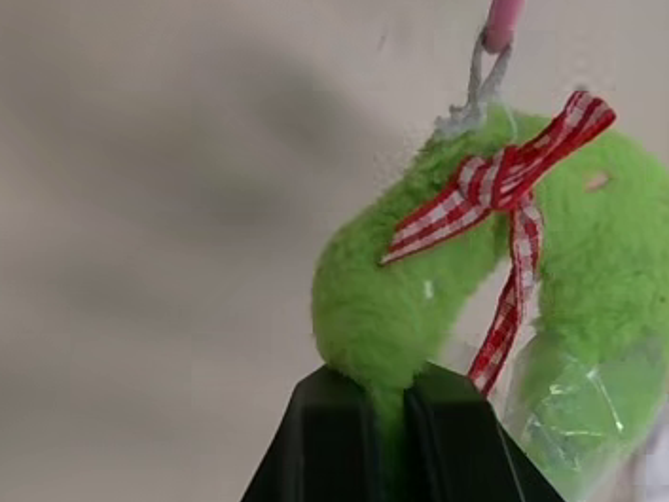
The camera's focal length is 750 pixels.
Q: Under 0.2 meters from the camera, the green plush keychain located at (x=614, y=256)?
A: yep
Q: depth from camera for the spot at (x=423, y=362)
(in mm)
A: 87 millimeters
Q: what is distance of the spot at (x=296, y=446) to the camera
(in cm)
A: 7.3 centimeters
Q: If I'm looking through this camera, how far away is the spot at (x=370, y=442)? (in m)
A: 0.073 meters
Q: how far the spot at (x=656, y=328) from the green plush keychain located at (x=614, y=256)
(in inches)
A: 0.5 inches
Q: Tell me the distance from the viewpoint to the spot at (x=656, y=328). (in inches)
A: 4.4 inches
